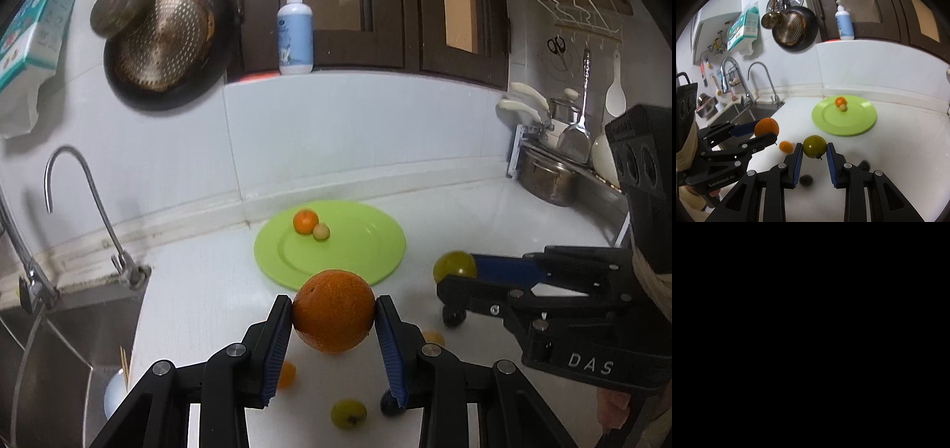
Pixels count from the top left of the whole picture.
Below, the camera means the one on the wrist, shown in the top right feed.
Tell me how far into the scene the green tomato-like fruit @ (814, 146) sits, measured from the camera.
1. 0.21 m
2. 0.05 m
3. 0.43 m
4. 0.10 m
4. 0.10 m
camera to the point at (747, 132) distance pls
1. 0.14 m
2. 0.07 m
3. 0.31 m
1. 0.14 m
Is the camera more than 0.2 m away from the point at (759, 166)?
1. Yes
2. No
1. Yes
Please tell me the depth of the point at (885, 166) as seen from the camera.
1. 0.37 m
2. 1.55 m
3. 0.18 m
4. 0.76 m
3. 0.18 m
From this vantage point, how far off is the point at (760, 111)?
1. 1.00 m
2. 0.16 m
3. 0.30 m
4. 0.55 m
4. 0.55 m
